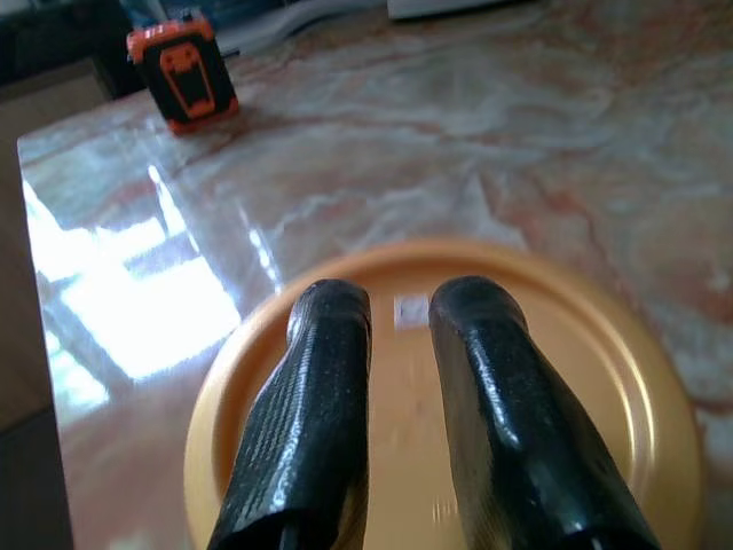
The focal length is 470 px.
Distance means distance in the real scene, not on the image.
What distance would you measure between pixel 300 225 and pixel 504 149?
0.147 metres

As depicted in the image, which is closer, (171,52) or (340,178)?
(340,178)

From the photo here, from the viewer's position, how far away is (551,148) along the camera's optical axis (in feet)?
0.990

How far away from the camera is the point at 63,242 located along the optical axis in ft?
1.095

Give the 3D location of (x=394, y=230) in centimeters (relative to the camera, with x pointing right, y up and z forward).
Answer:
(1.4, 2.6, 26.5)

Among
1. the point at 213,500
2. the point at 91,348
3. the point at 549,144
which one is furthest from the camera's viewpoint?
the point at 549,144

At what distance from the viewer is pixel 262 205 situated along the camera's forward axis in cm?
31.8

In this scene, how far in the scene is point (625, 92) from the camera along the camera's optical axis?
1.127 feet

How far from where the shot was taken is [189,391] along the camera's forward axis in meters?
0.204

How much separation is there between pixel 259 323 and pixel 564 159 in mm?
225

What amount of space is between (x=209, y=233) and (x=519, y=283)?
8.66 inches

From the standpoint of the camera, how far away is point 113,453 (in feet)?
0.616

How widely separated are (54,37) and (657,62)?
0.901 meters

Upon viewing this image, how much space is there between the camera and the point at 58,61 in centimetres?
79.3

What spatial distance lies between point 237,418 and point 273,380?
80 mm

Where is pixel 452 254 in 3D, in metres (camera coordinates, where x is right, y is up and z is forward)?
(0.028, 0.007, 0.157)

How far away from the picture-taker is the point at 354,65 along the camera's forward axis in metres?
0.518

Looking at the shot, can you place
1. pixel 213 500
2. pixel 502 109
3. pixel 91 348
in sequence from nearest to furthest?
pixel 213 500 < pixel 91 348 < pixel 502 109

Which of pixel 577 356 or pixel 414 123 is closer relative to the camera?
pixel 577 356

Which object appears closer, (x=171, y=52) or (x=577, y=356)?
(x=577, y=356)

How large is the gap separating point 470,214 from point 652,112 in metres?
0.164

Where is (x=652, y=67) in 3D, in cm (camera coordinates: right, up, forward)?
(22.7, 16.8, 36.8)

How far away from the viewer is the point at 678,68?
35.7 centimetres
